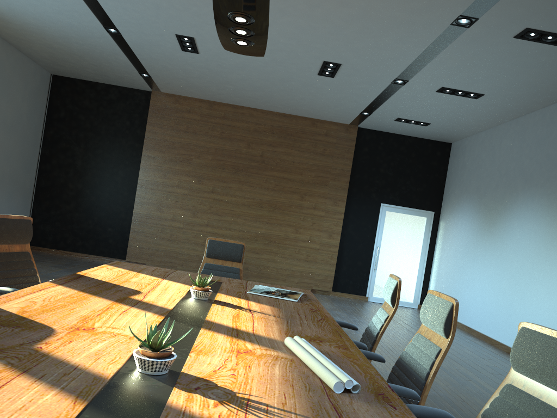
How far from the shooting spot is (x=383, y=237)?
34.7ft

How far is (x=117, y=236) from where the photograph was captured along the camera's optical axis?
33.5ft

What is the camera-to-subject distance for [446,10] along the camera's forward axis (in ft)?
15.7

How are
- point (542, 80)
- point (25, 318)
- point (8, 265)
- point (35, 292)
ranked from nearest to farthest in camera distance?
point (25, 318)
point (35, 292)
point (8, 265)
point (542, 80)

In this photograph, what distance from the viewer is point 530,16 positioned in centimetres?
465

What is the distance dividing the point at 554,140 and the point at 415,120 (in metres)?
2.75

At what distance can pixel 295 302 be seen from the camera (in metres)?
3.60

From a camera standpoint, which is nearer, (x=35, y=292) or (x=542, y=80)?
(x=35, y=292)

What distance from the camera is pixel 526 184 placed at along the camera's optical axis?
24.3 feet

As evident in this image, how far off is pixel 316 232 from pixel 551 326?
5.05 meters

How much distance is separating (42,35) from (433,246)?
847 centimetres

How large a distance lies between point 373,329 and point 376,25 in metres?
3.60

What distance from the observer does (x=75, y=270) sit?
334 inches

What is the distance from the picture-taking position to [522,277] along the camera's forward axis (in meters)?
7.12

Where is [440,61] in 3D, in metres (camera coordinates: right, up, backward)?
(2.05, 2.15, -6.09)

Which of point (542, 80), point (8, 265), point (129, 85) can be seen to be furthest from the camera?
point (129, 85)

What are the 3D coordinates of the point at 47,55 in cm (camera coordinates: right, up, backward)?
(-418, 317, -872)

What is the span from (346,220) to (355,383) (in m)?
8.88

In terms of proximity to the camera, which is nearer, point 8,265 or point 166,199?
point 8,265

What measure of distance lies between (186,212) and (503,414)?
8.84 m

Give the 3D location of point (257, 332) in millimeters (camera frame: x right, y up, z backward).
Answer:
(-109, -510, -2435)

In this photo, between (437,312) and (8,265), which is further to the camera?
(8,265)

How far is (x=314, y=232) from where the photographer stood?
10354mm
